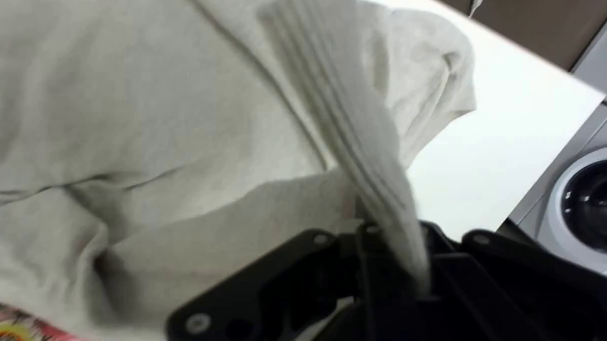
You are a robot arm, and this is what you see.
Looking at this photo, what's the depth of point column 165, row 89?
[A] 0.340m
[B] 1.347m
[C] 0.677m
[A] 0.340m
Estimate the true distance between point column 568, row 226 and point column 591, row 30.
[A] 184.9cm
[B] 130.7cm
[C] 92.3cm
[C] 92.3cm
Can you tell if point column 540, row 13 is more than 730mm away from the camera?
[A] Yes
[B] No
[A] Yes
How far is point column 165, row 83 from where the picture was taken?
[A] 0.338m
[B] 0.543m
[A] 0.338m
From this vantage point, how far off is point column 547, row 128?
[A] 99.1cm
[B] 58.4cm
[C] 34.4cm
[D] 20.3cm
[B] 58.4cm
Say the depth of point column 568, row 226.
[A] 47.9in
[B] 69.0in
[B] 69.0in
